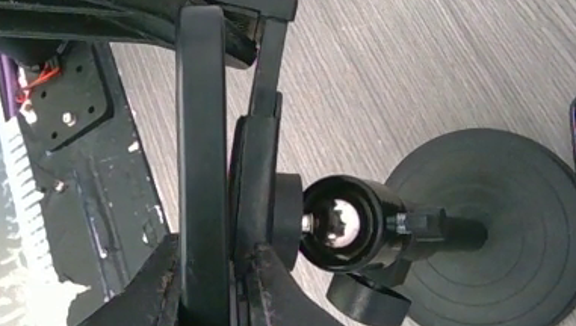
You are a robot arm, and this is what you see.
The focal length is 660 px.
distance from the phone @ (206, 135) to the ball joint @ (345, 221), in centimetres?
I'd say 11.9 centimetres.
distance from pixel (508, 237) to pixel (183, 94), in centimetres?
I'd say 28.8 centimetres.
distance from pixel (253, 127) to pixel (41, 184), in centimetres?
I'd say 41.5 centimetres.
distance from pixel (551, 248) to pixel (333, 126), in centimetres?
I'd say 14.4 centimetres.
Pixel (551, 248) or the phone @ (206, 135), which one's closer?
Closer: the phone @ (206, 135)
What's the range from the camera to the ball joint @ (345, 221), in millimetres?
Roughly 214 millimetres from the viewpoint.
